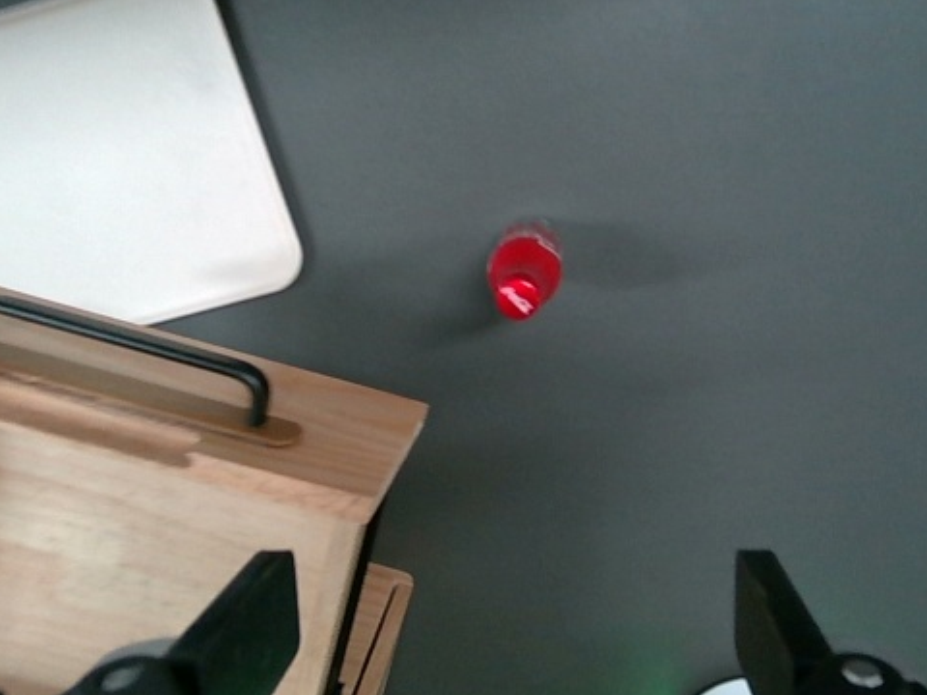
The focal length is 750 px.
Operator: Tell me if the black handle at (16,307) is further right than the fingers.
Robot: No.
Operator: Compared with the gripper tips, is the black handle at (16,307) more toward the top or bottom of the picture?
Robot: The black handle at (16,307) is closer to the top edge than the gripper tips.
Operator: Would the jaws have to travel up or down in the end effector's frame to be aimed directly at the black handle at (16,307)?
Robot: Move the gripper up.
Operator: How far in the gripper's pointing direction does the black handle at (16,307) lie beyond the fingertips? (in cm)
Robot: Roughly 23.6 cm ahead of the tips.
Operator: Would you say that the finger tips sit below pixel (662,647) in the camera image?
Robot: No.
